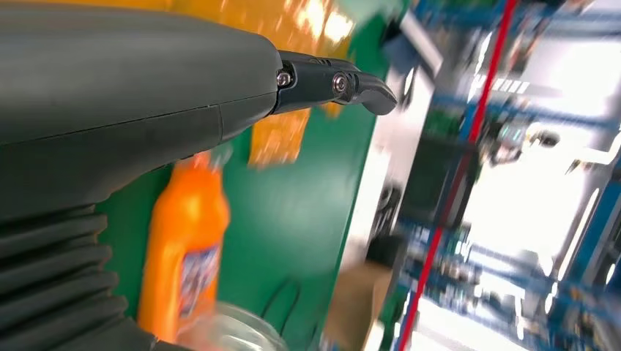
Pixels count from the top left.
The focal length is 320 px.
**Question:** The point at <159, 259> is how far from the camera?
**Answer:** 323 millimetres or so.

